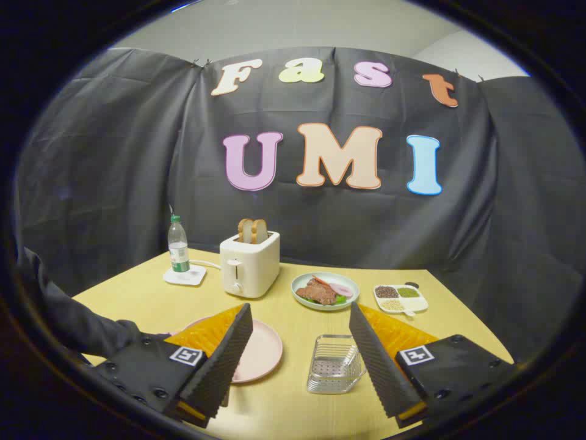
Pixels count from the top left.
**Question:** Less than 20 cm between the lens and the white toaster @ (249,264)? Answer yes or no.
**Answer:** no

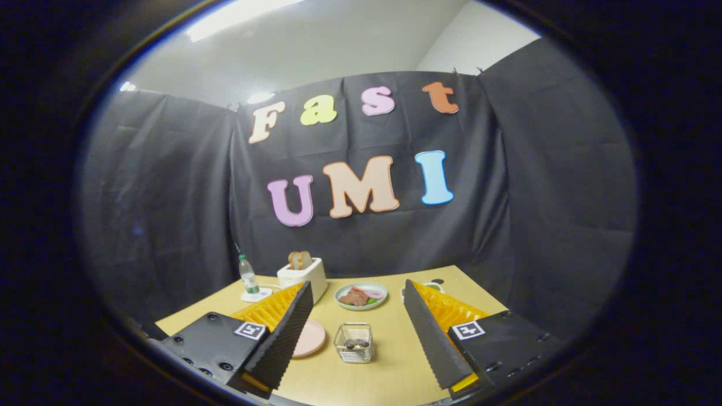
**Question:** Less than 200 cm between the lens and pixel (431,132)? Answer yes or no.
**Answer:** yes

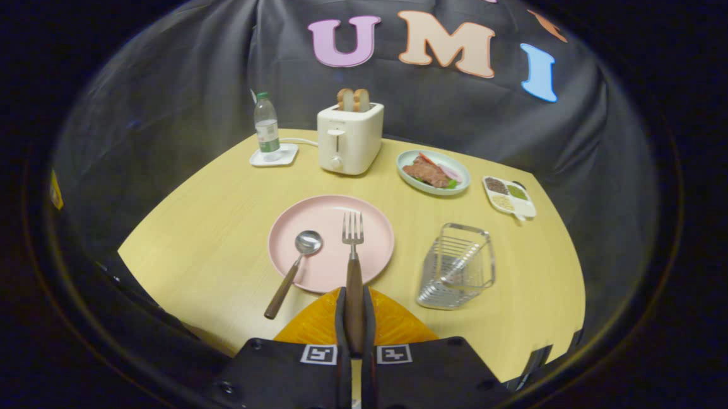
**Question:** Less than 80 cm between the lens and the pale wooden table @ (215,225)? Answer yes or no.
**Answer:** yes

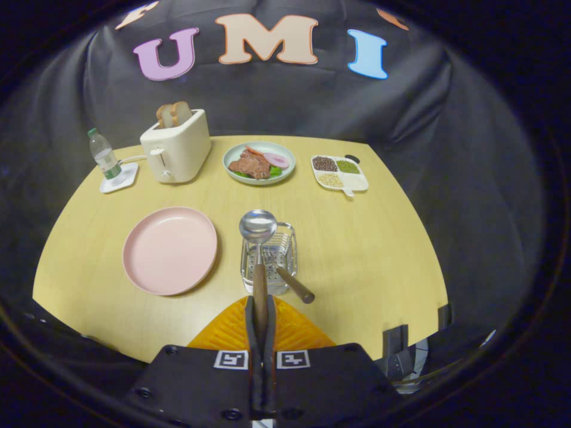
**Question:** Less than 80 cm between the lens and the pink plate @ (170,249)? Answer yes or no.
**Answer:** yes

